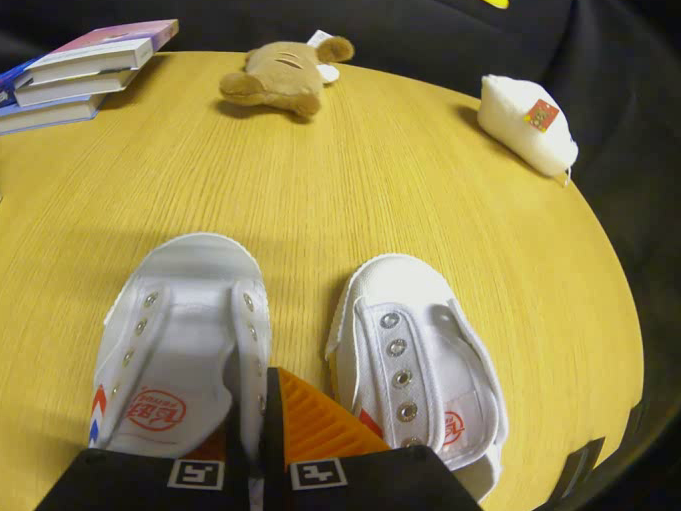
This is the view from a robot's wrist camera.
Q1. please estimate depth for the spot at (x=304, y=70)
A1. Roughly 12.9 in

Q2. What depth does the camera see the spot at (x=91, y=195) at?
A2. Roughly 8.7 in

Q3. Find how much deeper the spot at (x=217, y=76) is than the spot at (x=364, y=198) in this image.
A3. Roughly 4.3 in

